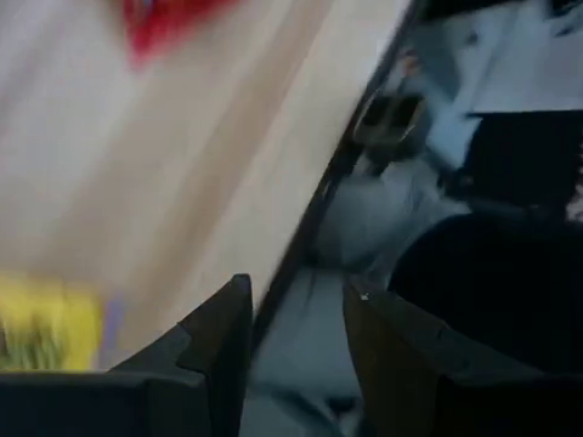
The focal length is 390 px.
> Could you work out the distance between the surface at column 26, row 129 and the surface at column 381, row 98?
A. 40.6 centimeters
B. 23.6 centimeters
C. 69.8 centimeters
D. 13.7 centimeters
B. 23.6 centimeters
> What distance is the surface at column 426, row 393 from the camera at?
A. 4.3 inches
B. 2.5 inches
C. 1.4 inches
B. 2.5 inches
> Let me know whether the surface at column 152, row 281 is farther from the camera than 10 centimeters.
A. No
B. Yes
B. Yes
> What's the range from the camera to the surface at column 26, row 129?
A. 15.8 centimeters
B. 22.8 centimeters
A. 15.8 centimeters
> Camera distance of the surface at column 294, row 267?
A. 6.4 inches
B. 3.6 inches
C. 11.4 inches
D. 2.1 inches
C. 11.4 inches
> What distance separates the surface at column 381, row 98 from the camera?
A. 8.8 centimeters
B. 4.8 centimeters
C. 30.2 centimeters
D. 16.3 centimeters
C. 30.2 centimeters
